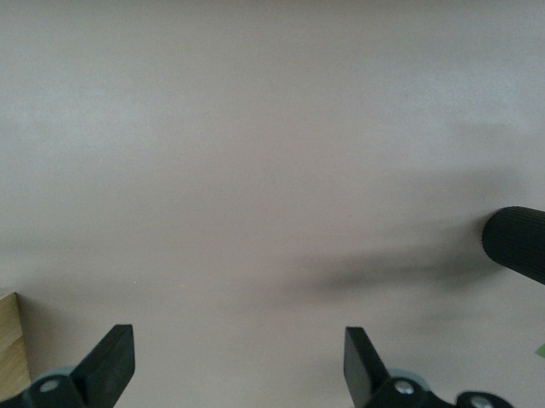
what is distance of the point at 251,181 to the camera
54.7 centimeters

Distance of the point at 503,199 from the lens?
56.4 centimeters

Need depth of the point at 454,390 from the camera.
60.9 centimeters

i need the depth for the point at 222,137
53.6 centimeters

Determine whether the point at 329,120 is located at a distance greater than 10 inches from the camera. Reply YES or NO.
YES

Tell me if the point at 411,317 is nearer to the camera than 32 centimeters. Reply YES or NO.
NO

